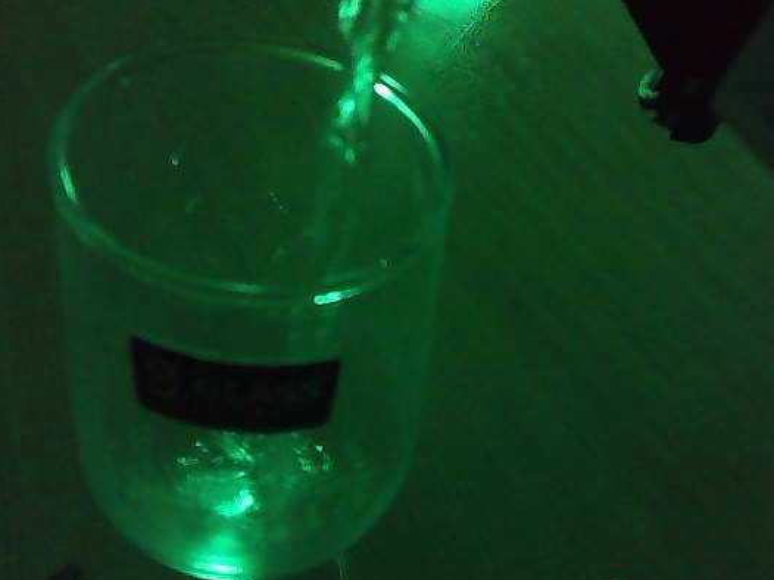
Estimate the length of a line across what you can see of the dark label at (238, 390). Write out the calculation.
Actual size ≈ 2.9 cm
Endpoints: (134, 380), (335, 401)
Apparent size = sqrt((335 - 134)^2 + (401 - 380)^2) = 202 px
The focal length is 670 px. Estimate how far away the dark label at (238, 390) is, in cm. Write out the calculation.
Depth = focal length * actual size / apparent size = 670 * 2.9 / 202 = 9.6 cm
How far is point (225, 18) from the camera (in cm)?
50.6
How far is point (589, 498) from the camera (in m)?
0.32
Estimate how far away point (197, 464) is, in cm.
11.3
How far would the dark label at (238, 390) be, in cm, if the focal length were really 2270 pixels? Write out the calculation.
Depth = focal length * actual size / apparent size = 2270 * 2.9 / 202 = 32.6 cm
